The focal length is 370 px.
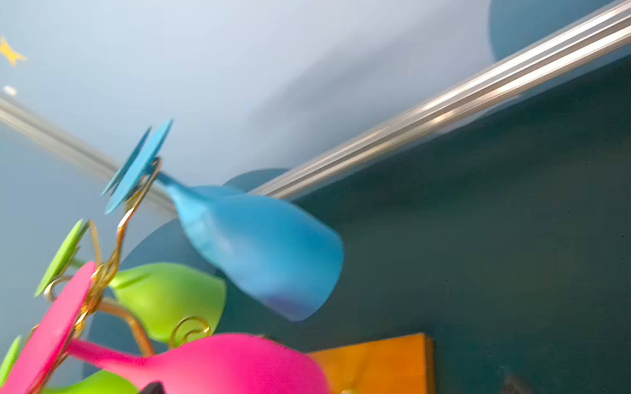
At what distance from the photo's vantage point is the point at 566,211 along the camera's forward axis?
1.221 feet

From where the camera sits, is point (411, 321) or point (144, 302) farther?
point (411, 321)

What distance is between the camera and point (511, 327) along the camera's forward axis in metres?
0.361

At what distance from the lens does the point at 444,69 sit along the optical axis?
48.0 cm

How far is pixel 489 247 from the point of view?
1.370ft

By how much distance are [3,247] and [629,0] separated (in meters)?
1.009

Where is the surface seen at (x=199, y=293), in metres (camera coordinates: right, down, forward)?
(-0.130, 0.100, 0.424)

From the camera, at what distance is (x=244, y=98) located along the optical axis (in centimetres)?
59.9

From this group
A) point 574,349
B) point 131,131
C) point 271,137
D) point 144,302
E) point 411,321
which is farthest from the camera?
point 131,131

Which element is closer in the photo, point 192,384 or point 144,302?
point 192,384

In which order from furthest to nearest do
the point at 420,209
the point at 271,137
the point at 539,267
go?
the point at 271,137 → the point at 420,209 → the point at 539,267

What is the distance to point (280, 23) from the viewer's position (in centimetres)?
47.8

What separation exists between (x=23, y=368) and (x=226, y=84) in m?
0.458

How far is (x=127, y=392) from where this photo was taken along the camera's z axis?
0.365 meters

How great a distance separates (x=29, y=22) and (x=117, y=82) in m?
0.135

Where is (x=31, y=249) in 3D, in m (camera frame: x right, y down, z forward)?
(-0.560, 0.096, 0.755)

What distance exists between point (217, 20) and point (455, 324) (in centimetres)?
45.8

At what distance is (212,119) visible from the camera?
0.657 m

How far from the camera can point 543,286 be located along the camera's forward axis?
35.6cm

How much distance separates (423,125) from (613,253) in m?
0.266

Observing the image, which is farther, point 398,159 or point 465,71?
point 398,159

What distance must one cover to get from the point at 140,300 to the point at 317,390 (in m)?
0.236

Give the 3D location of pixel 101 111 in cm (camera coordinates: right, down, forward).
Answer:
(-40.4, -15.4, 71.4)
